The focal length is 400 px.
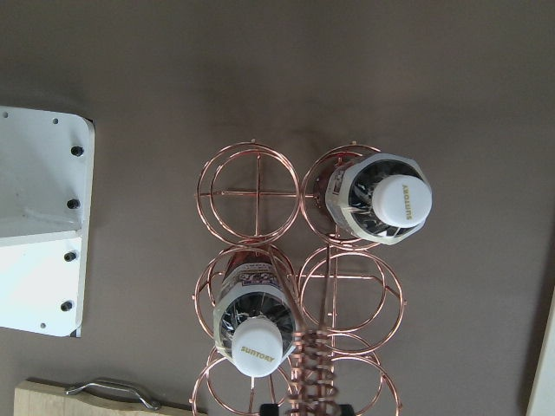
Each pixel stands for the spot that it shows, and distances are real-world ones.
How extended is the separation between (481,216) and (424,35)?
7.76 inches

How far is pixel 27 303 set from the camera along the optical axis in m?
0.465

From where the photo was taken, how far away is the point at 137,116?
1.463ft

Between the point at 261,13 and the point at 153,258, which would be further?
the point at 153,258

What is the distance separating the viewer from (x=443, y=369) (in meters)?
0.452

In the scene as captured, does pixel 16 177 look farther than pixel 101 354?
No

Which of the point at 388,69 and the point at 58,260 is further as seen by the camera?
the point at 58,260

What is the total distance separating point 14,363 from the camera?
1.622 ft

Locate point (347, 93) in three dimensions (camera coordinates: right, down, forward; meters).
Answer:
(0.073, -0.124, 0.425)

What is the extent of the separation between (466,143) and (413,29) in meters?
0.129

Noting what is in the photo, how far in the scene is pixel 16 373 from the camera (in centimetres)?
49.6

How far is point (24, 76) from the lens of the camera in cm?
45.1

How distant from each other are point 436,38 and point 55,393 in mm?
588

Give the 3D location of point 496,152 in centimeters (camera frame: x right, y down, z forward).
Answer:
(22.8, -6.1, 42.0)

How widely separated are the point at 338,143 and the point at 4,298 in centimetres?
42.1

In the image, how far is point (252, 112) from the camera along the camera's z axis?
43.5cm

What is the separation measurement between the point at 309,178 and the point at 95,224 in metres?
0.251

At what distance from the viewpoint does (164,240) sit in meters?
0.460

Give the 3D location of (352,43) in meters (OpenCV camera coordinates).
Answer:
(0.077, -0.173, 0.419)

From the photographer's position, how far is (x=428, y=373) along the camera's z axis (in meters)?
0.453

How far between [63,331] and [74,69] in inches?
11.76
